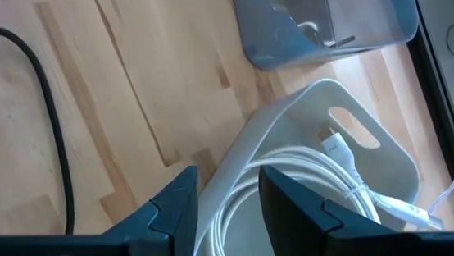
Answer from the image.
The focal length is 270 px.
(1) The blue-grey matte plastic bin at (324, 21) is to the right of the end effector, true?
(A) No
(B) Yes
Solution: B
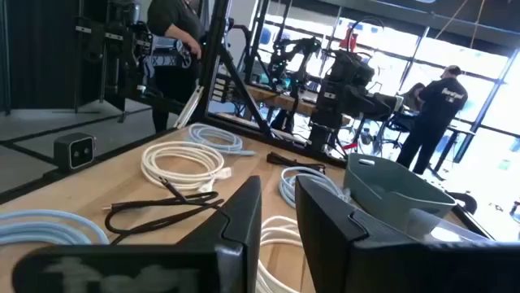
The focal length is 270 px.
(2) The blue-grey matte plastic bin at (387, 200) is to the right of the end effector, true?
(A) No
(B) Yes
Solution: B
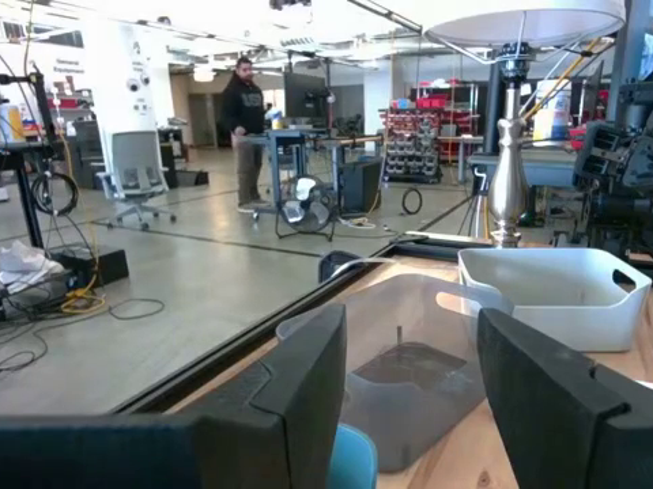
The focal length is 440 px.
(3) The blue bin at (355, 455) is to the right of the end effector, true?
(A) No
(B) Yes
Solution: A
